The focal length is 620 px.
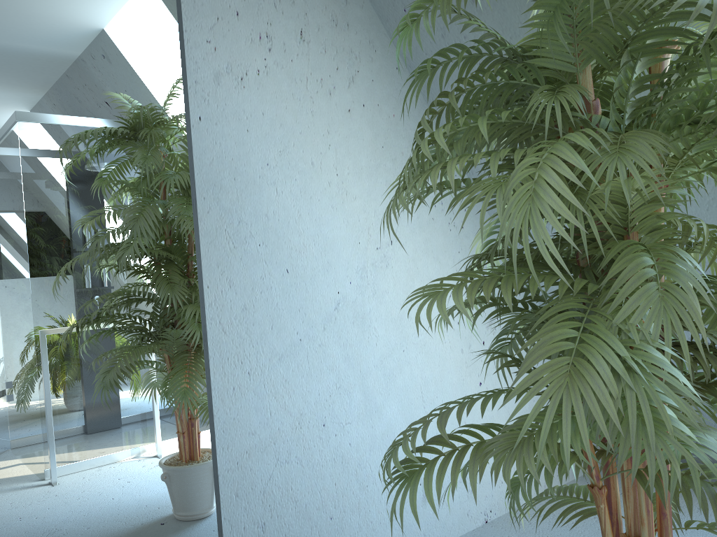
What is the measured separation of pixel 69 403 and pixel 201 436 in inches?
14.9

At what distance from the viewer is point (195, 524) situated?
5.76 feet

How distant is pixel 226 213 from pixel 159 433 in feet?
2.14

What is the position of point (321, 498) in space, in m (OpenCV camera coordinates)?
(-0.12, 0.74, 2.01)

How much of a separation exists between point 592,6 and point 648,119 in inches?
9.4

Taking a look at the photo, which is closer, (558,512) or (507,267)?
(507,267)

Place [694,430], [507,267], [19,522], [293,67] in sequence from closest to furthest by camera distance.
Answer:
[694,430] < [507,267] < [19,522] < [293,67]

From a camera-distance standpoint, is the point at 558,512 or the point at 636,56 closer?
the point at 636,56

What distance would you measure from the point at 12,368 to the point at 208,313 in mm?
512

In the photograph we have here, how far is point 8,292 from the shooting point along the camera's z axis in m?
1.49

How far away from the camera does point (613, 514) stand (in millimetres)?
1247

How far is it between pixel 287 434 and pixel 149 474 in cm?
43

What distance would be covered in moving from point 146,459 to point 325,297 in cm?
73

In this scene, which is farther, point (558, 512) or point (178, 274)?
point (558, 512)

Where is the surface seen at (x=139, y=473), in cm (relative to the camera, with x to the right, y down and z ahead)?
(-59, 55, 167)

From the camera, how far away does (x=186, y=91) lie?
180cm

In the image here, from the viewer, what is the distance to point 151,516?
168cm

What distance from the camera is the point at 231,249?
185 centimetres

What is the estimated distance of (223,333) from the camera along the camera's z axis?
1.82 m

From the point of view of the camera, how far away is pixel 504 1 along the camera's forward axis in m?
1.94

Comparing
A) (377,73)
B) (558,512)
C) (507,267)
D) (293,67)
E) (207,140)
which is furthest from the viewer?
(558,512)

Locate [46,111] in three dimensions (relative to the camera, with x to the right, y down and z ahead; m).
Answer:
(-0.79, -0.40, 1.56)

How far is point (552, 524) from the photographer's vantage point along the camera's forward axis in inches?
96.4
